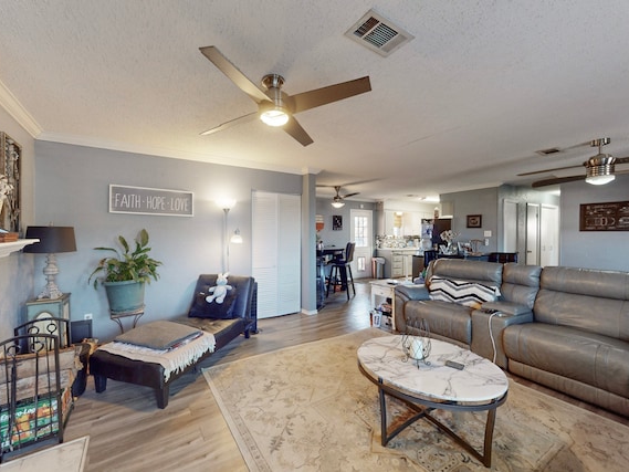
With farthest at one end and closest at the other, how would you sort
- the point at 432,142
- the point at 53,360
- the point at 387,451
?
1. the point at 432,142
2. the point at 53,360
3. the point at 387,451

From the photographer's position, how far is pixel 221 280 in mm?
3539

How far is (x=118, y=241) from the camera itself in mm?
3455

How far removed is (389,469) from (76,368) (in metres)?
2.47

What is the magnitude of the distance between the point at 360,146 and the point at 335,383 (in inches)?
104

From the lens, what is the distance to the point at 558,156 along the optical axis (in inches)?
155

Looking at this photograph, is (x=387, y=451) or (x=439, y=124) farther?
(x=439, y=124)

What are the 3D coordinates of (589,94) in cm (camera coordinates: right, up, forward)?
(216, 111, 215)

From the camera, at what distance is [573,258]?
5.25 metres

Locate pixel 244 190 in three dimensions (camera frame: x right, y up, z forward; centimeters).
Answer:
(-105, 69, 429)

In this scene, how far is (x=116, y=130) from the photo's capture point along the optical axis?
3016mm

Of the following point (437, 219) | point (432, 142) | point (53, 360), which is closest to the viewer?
point (53, 360)

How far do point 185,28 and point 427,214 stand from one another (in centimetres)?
960

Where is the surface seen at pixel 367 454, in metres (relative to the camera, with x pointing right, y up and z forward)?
(0.33, -1.33, 1.69)

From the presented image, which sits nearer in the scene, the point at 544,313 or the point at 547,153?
the point at 544,313

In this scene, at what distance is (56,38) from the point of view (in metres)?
1.61

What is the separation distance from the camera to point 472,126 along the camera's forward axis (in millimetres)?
2830

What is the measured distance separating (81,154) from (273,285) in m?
2.96

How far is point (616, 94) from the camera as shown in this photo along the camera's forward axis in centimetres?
215

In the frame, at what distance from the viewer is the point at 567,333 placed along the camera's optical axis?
234 centimetres

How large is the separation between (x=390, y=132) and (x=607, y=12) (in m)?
1.75

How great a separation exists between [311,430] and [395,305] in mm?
2196

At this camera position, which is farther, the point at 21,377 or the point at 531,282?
the point at 531,282
